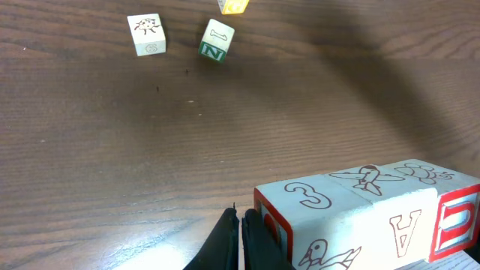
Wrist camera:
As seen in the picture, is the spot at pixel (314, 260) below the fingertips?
Yes.
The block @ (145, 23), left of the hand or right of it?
Left!
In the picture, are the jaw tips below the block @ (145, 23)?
Yes.
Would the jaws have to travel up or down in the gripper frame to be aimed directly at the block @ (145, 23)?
Shift up.
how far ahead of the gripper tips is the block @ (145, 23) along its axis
19.4 centimetres more.
